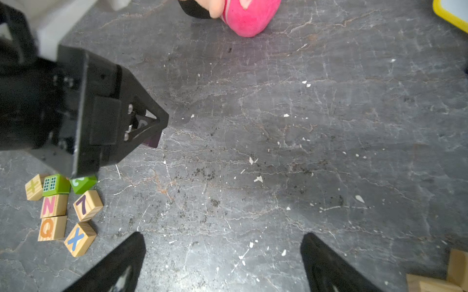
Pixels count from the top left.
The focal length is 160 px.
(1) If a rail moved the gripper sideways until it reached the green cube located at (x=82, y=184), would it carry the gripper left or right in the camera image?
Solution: left
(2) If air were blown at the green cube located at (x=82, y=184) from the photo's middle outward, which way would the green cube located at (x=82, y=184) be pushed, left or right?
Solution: left
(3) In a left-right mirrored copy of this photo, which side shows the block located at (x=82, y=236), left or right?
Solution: right
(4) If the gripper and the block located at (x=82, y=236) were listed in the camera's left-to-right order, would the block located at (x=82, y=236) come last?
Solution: no
